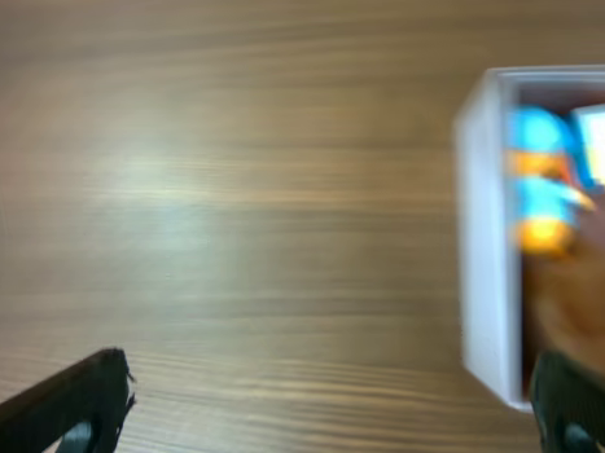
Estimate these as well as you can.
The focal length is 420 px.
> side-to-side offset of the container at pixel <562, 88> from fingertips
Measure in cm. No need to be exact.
Right by 14 cm.
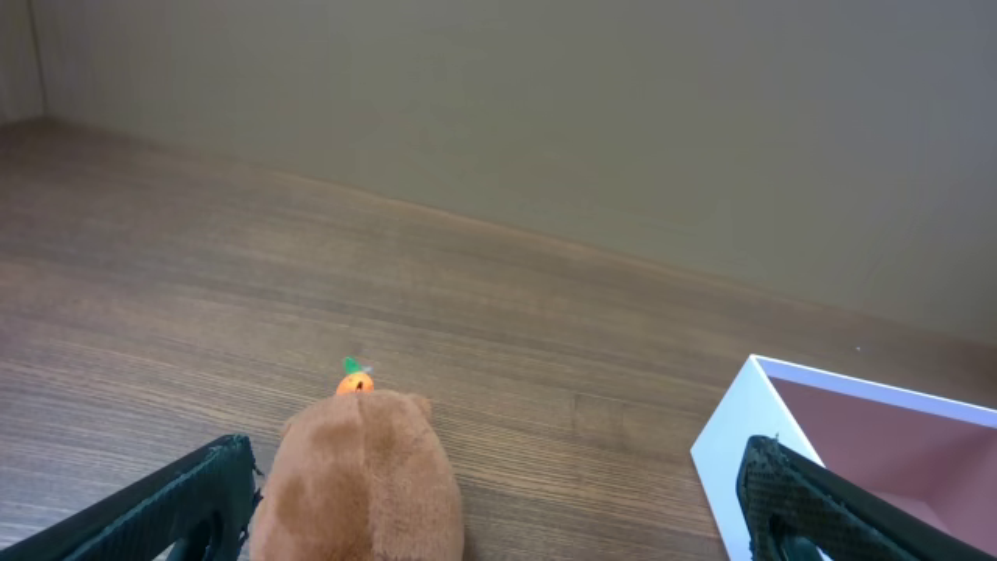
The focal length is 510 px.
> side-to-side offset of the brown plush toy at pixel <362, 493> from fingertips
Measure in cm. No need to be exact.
Left by 5 cm.
